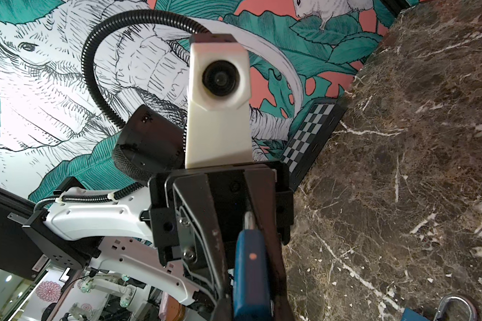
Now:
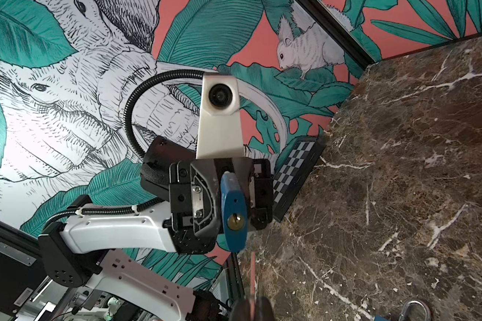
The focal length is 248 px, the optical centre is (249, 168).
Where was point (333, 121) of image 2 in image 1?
[356, 79]
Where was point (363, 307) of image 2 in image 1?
[389, 295]
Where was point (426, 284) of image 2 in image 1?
[471, 278]
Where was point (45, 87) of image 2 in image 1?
[34, 46]
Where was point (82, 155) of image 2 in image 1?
[82, 122]
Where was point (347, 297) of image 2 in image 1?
[370, 282]
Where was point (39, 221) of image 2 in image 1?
[46, 191]
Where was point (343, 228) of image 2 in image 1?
[367, 203]
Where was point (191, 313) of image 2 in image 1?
[198, 292]
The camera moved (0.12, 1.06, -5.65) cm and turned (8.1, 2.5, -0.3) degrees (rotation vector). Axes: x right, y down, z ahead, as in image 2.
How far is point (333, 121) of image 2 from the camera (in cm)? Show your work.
Same point in image 1: (356, 79)
Lens distortion: small, but non-square pixels can throw off triangulation
Depth ≈ 76.1 cm
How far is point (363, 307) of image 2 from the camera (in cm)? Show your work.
Same point in image 1: (389, 295)
Lens distortion: small, but non-square pixels can throw off triangulation
Depth ≈ 36.4 cm
